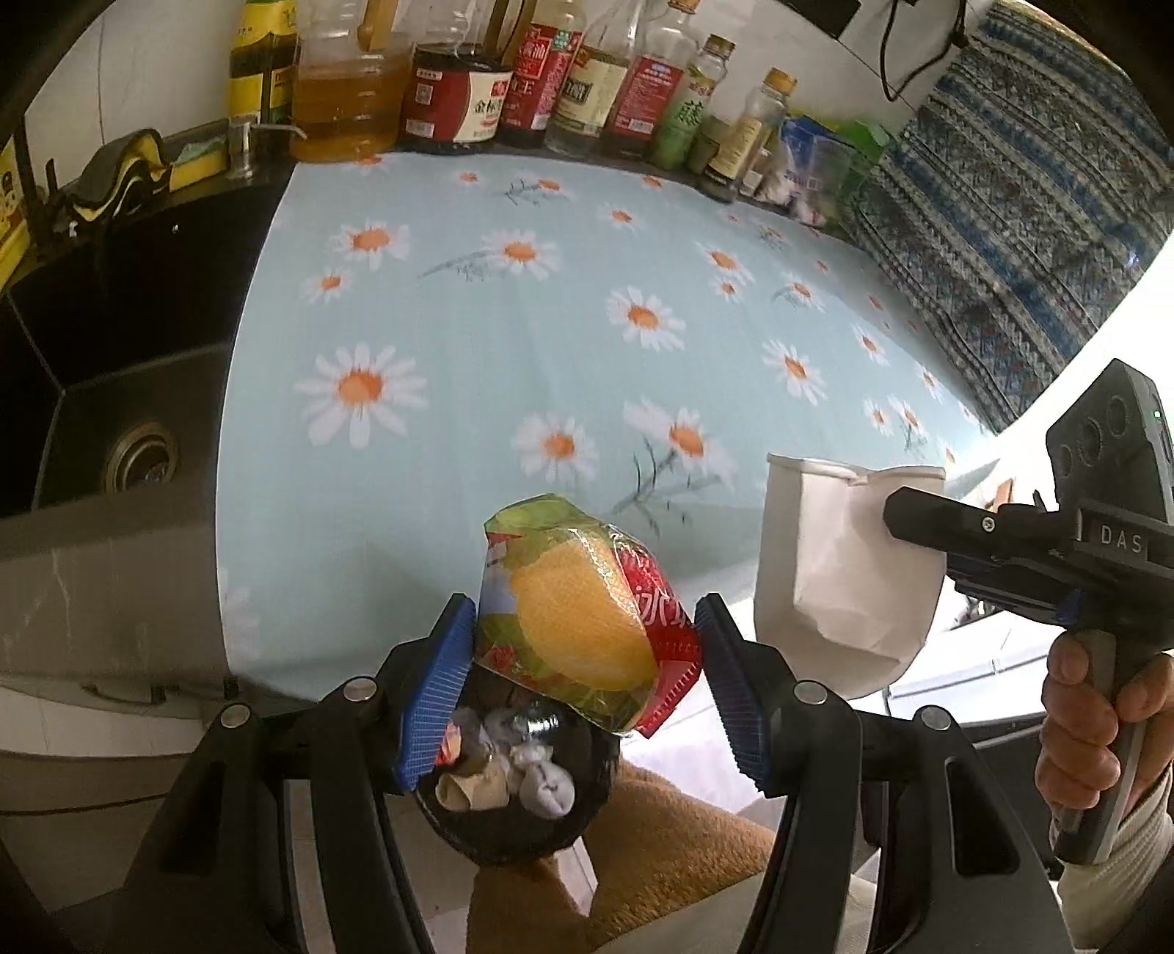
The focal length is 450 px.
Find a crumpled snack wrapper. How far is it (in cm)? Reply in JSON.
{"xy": [588, 624], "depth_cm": 10.7}
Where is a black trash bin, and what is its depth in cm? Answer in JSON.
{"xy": [514, 793], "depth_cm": 47.8}
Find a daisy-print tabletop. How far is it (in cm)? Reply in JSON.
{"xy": [514, 331], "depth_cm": 24.6}
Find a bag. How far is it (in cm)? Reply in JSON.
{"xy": [844, 566], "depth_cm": 13.0}
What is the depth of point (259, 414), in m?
0.172
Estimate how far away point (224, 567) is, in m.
0.139
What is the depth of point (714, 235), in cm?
40.3
